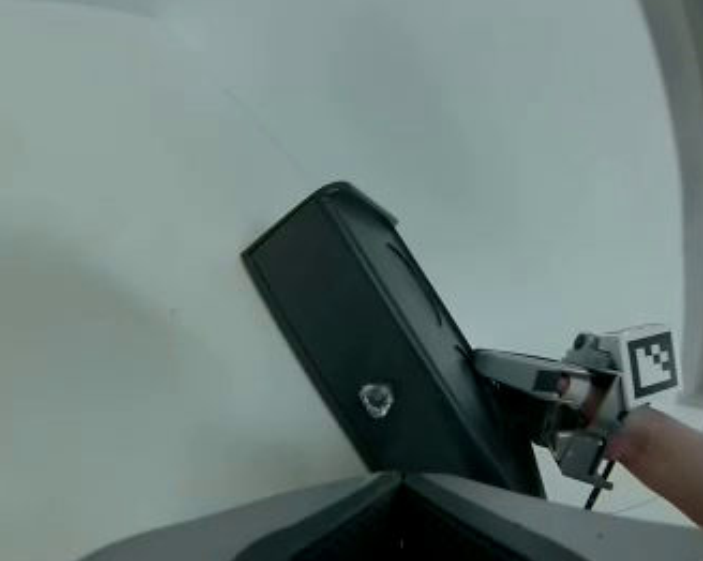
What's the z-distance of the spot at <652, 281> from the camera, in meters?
Depth: 0.516 meters.
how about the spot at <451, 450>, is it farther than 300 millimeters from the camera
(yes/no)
no
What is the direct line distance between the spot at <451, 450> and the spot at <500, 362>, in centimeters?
Around 10.5 centimeters, point to point.
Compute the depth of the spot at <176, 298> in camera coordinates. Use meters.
The camera is 0.156 meters from the spot at <176, 298>.
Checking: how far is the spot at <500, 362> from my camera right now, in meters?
0.243 meters, roughly.
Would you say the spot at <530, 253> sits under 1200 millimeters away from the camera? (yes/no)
yes
